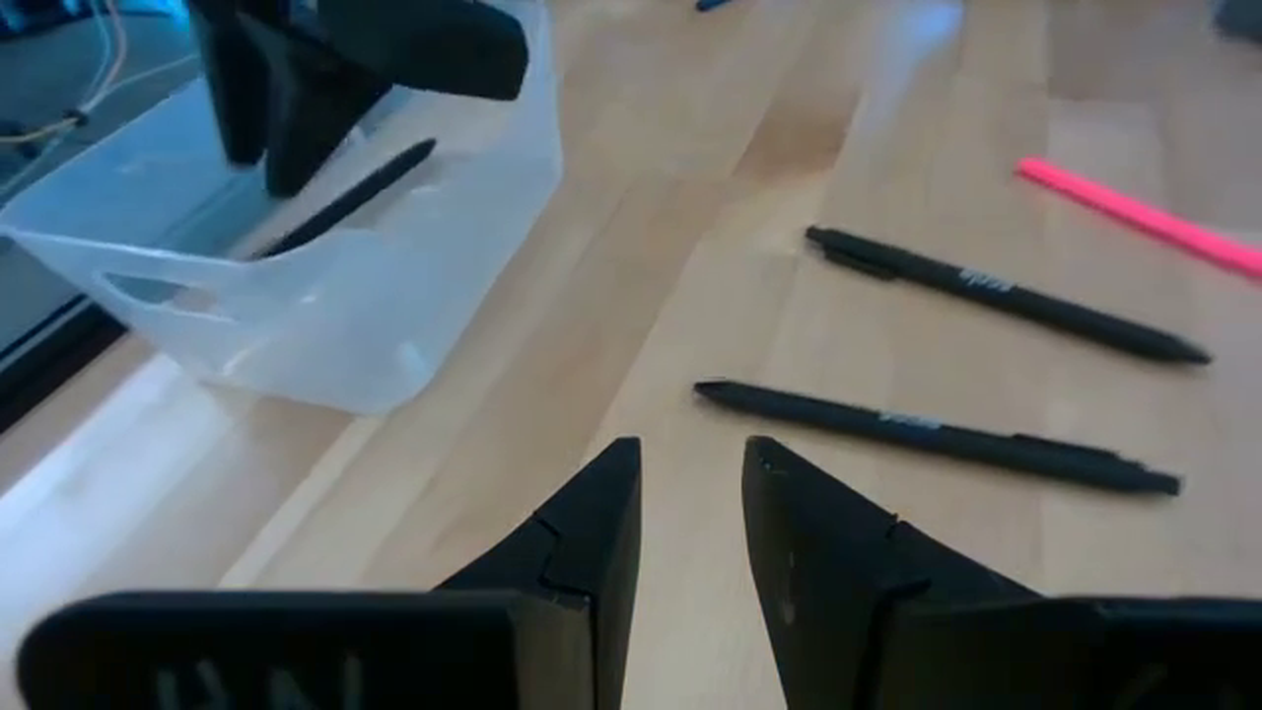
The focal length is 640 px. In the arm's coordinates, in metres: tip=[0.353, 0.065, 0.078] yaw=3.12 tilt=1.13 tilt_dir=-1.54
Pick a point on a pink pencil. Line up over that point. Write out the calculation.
Pink pencil: pixel (1233, 255)
Going straight down, the gripper lands at: (708, 659)
Error right in the picture ~ 0.209 m
Error up in the picture ~ 0.136 m
Picture right, in the arm's axes = (cos(yaw), sin(yaw)) = (cos(3.12), sin(3.12)) = (-1.000, 0.022)
Picture up, in the arm's axes = (-sin(yaw), cos(yaw)) = (-0.022, -1.000)
Move = error right * picture right + error up * picture up = 0.209 * (-1.000, 0.022) + 0.136 * (-0.022, -1.000) = (-0.212, -0.131) m
Goal = tip + move = (0.353, 0.065) + (-0.212, -0.131) = (0.141, -0.066) m
Length of the move = sqrt((-0.212)**2 + (-0.131)**2) = 0.249 m
Lined up already (within 0.02 m)? 0.249 >= 0.02, so no
